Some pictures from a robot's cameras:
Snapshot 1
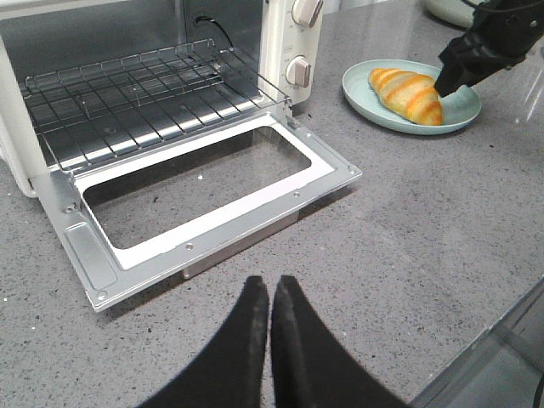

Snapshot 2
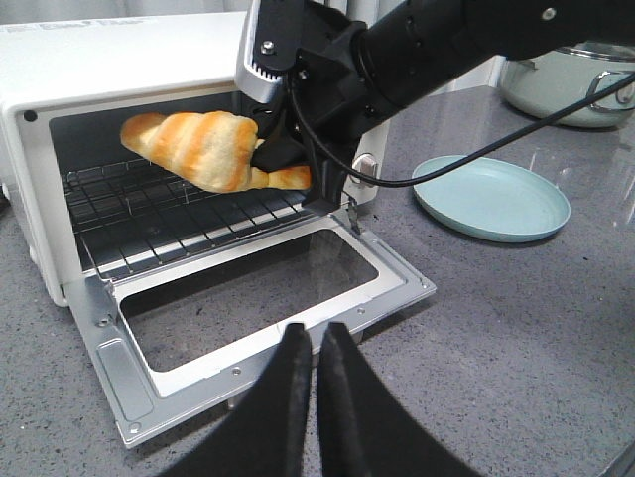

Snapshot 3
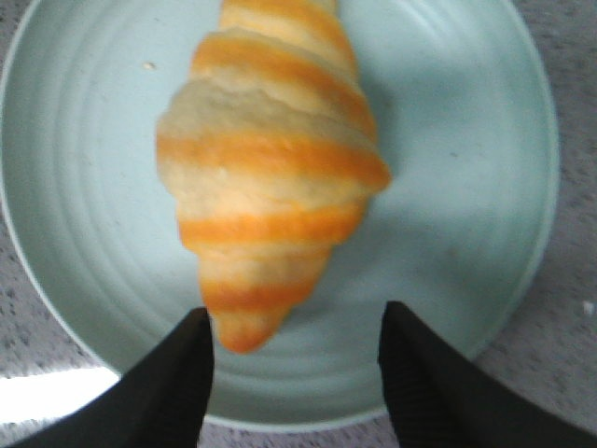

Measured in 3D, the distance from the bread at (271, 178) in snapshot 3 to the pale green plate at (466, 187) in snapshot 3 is 9.2 centimeters.
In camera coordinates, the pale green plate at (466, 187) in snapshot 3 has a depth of 19.1 centimeters.
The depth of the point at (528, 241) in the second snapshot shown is 58.6 centimeters.
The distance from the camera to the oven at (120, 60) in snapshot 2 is 39.0 centimeters.
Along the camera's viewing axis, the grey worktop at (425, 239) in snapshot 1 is 42.9 centimeters out.
